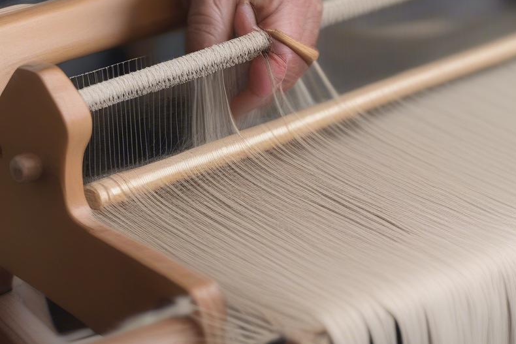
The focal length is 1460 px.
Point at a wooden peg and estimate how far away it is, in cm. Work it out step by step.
Position in the image: (295, 46)
Opposite edges: (265, 29), (316, 59)
Size in pixels = √((316 − 265)² + (59 − 29)²) = 59 px
Physical size ≈ 4.0 cm
Distance from the camera = focal length × physical size ÷ size in pixels = 1460 × 4.0 ÷ 59 = 99.0 cm
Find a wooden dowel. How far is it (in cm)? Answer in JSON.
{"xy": [334, 109], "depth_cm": 102.3}
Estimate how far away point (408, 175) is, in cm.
97.1
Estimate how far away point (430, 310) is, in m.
0.859
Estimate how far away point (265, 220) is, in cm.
92.3
